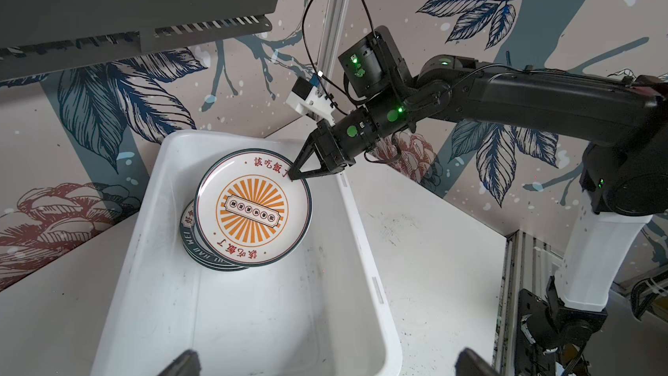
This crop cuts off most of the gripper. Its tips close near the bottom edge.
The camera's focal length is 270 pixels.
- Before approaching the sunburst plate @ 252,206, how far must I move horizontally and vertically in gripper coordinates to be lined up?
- Shift 11 cm left and 10 cm down.
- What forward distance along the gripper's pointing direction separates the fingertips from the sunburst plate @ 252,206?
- Roughly 32 cm.
